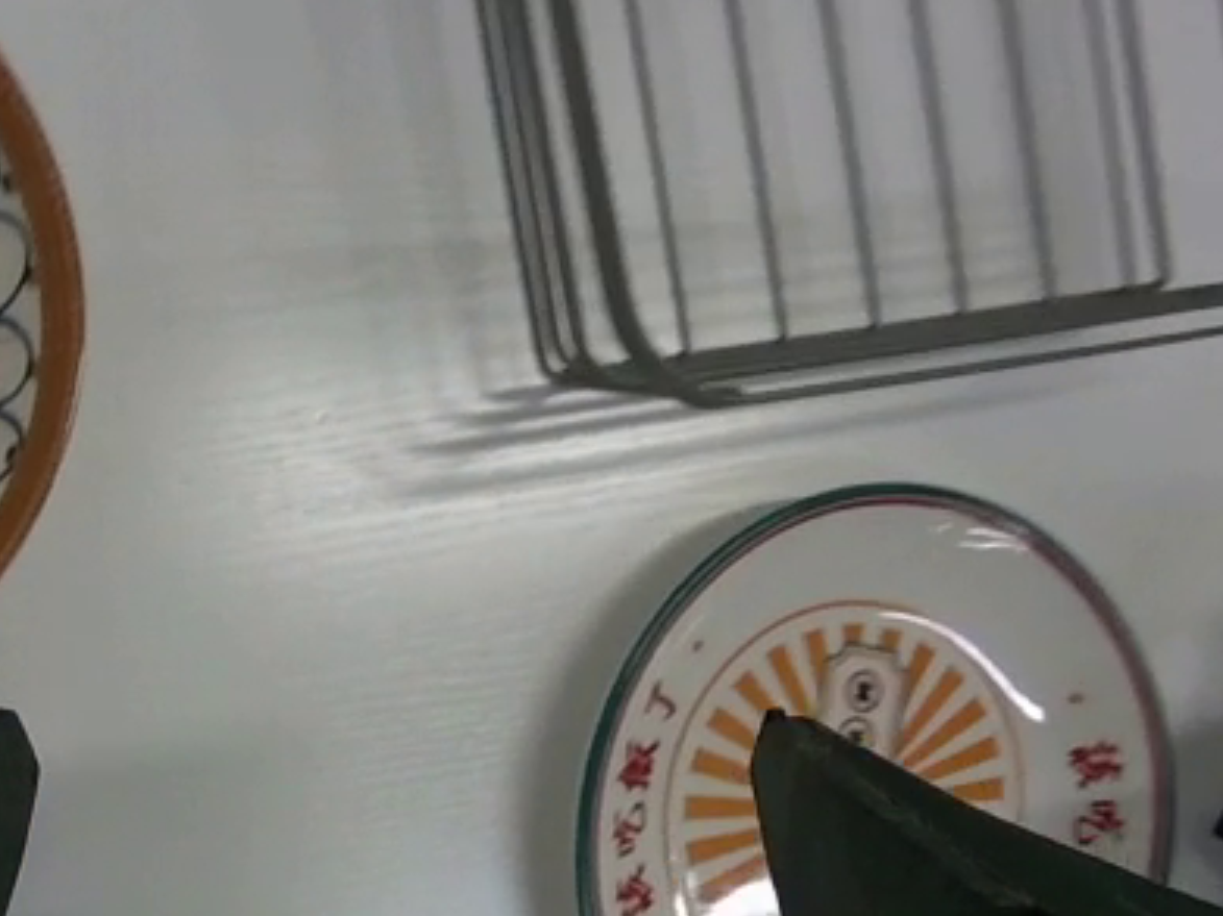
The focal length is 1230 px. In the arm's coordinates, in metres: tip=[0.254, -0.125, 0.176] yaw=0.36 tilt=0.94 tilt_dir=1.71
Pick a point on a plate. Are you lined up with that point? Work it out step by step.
Plate: at (918, 617)
Spot straight below the gripper: (223, 681)
Error right in the image ≈ 0.209 m
Error up in the image ≈ 0.014 m
Image right, in the arm's axes = (cos(yaw), sin(yaw)) = (cos(0.36), sin(0.36)) = (0.936, 0.352)
Image up, in the arm's axes = (-sin(yaw), cos(yaw)) = (-0.352, 0.936)
Move = error right * image right + error up * image up = 0.209 * (0.936, 0.352) + 0.014 * (-0.352, 0.936) = (0.191, 0.087) m
Target = tip + move = (0.254, -0.125) + (0.191, 0.087) = (0.445, -0.038) m
Length of the move = sqrt(0.191^2 + 0.087^2) = 0.210 m
Lined up (within 0.02 m)? 0.210 >= 0.02, so no
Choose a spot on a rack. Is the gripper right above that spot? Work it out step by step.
Rack: at (871, 107)
Spot straight below the gripper: (223, 681)
Error right in the image ≈ 0.193 m
Error up in the image ≈ 0.168 m
Image right, in the arm's axes = (cos(yaw), sin(yaw)) = (cos(0.36), sin(0.36)) = (0.936, 0.352)
Image up, in the arm's axes = (-sin(yaw), cos(yaw)) = (-0.352, 0.936)
Move = error right * image right + error up * image up = 0.193 * (0.936, 0.352) + 0.168 * (-0.352, 0.936) = (0.122, 0.225) m
Target = tip + move = (0.254, -0.125) + (0.122, 0.225) = (0.376, 0.100) m
Length of the move = sqrt(0.122^2 + 0.225^2) = 0.256 m
Lined up (within 0.02 m)? 0.256 >= 0.02, so no
